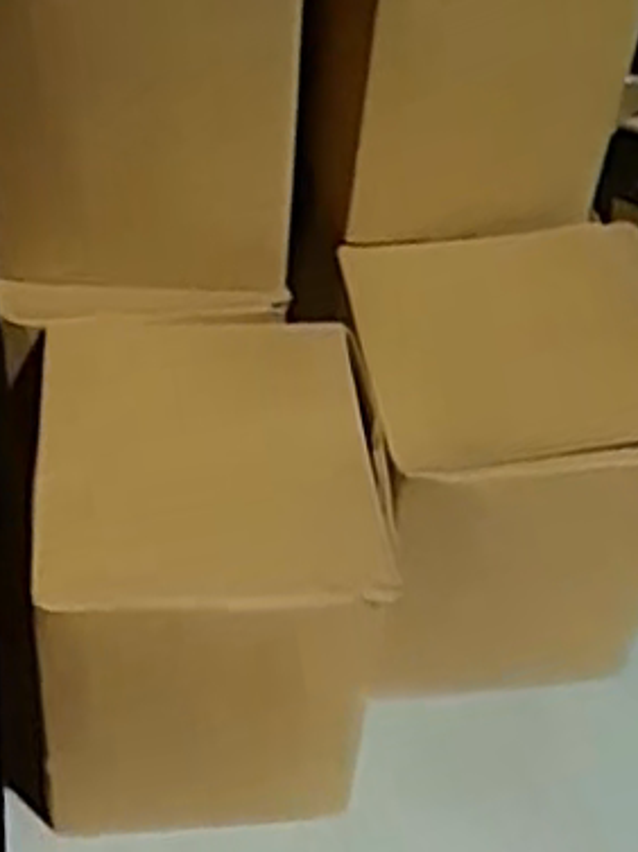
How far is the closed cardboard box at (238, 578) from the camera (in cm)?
60.3
